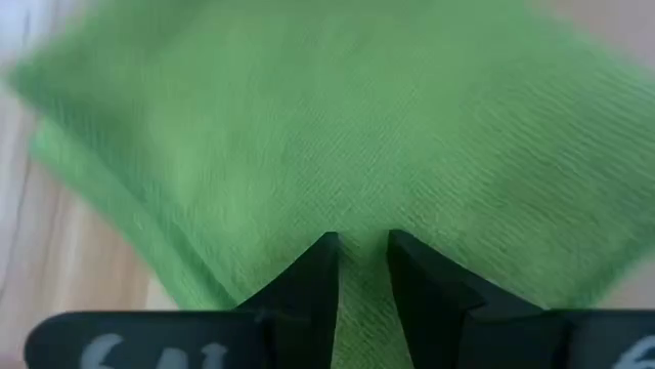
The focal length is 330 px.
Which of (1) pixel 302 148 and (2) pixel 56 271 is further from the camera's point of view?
(2) pixel 56 271

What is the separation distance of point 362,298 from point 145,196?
8.9 centimetres

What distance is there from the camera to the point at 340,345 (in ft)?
0.348

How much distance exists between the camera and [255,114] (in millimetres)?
122

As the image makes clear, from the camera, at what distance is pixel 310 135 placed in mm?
117

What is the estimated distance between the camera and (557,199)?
9.8 centimetres

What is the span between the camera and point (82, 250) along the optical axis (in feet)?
0.482

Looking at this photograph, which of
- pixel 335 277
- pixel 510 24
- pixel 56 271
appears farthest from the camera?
pixel 56 271

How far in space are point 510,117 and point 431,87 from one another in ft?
0.087

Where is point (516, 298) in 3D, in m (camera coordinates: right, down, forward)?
(0.035, 0.021, 0.062)

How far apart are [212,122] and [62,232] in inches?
3.69

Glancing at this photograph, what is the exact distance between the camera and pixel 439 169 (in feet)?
0.349

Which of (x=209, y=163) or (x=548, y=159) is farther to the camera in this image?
(x=209, y=163)

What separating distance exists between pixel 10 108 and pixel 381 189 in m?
0.192

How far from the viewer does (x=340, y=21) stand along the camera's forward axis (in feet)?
0.393

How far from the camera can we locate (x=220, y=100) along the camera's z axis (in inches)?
4.93

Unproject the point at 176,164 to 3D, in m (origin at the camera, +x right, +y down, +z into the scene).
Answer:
(-0.058, -0.009, 0.125)

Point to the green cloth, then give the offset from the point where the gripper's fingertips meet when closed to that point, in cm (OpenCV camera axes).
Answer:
[360, 269], offset (0.0, 0.7, -0.3)
